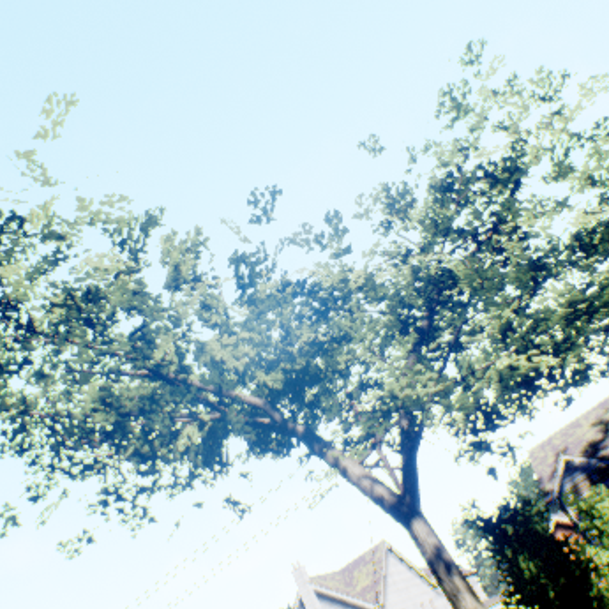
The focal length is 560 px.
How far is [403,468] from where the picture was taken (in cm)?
1063

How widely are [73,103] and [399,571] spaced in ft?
164

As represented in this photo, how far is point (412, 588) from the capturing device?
49.1 metres

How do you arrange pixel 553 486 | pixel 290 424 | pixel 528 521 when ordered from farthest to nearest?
1. pixel 553 486
2. pixel 528 521
3. pixel 290 424

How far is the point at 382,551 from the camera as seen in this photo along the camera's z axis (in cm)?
4867

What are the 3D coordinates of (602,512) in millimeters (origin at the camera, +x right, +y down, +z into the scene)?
(12300, 8514, 24290)

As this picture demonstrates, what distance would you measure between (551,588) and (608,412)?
3324cm

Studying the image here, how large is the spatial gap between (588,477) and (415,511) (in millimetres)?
35408

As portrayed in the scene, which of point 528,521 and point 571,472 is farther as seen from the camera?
point 571,472

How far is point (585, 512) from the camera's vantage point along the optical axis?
84.3ft

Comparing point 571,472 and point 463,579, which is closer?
point 463,579

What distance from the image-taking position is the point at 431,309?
12636 mm

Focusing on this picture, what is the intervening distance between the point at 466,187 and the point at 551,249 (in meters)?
2.47

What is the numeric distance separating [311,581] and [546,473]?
20.3 m

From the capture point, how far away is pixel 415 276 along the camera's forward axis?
37.2 feet

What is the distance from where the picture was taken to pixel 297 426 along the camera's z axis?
12228 millimetres

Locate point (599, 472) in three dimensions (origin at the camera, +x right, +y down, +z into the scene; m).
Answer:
(19.88, 11.18, 39.54)

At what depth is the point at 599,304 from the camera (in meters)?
9.75

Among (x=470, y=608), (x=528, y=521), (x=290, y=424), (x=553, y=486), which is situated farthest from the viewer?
(x=553, y=486)

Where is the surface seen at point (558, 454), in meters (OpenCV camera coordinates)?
(19.51, 11.37, 44.87)

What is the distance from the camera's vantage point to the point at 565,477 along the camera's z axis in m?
40.6

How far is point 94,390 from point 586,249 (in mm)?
8972

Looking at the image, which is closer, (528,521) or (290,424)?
(290,424)
